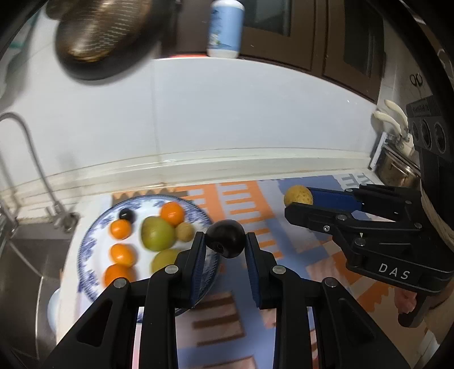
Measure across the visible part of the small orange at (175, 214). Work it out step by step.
Real size ≈ 3.9 cm
Edges: (163, 205), (184, 220)
Size in the image = sqrt((184 - 163)^2 + (220 - 205)^2) = 26 px
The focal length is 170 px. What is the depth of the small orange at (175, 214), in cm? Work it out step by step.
Distance from the camera = focal length * real size / size in the image = 170 * 3.9 / 26 = 25.5 cm
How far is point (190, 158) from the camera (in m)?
0.348
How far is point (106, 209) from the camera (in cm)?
27.6
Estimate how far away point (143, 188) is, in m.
0.332
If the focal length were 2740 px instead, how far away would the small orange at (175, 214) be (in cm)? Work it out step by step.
Distance from the camera = focal length * real size / size in the image = 2740 * 3.9 / 26 = 411.0 cm
